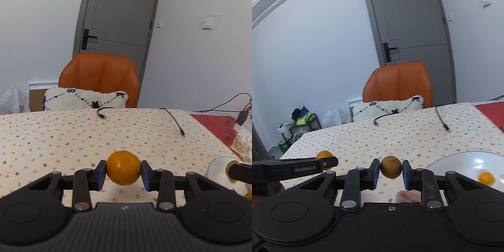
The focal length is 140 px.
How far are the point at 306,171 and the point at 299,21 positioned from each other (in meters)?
2.089

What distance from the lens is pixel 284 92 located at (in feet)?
5.804

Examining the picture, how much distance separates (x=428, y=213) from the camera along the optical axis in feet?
0.161

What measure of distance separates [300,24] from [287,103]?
114.0cm

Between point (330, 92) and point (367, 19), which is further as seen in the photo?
point (330, 92)

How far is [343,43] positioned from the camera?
4.820 ft

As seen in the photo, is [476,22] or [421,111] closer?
[421,111]

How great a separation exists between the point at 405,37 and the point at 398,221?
1715 mm

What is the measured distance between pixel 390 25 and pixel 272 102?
203.8 centimetres

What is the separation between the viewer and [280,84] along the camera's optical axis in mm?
1724

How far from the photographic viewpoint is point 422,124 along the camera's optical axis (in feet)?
1.355

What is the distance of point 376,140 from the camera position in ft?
1.316

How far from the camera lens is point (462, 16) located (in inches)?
34.28

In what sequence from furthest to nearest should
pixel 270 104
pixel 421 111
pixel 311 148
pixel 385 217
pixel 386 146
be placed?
pixel 270 104
pixel 421 111
pixel 311 148
pixel 386 146
pixel 385 217

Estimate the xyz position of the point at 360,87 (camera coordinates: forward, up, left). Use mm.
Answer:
(1702, 463, 221)

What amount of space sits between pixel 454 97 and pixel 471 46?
0.785m

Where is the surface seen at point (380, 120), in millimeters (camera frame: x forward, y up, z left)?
(519, 21, -10)

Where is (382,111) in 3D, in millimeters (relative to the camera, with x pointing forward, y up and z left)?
(854, 83, -24)

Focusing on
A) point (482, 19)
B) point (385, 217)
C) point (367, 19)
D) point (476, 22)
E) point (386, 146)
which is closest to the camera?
point (385, 217)

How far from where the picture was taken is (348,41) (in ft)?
4.788

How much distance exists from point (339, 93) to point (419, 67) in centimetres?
120.9

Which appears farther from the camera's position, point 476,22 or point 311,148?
point 476,22

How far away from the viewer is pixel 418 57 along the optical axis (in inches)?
58.25
